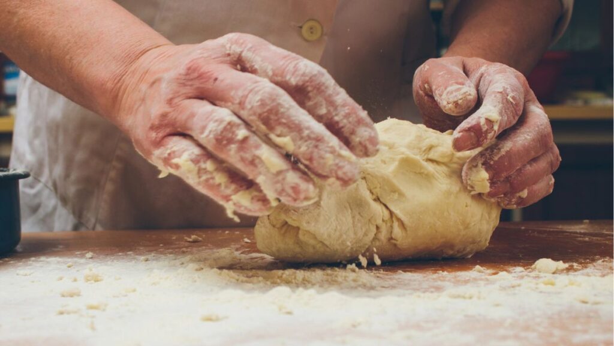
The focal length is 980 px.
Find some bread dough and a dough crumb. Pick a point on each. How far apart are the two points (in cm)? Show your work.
Bread dough: pixel (387, 207), depth ≈ 65.8 cm
Dough crumb: pixel (548, 266), depth ≈ 61.8 cm
Offset in the image plane ≈ 10.5 cm
Depth offset = 65.8 − 61.8 = 4.0 cm
Total distance = √(offset in the image plane² + depth offset²) = √(10.5² + 4.0²) = 11.2 cm
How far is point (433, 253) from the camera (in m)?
0.675
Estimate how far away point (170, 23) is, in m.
0.834
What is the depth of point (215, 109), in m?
0.553
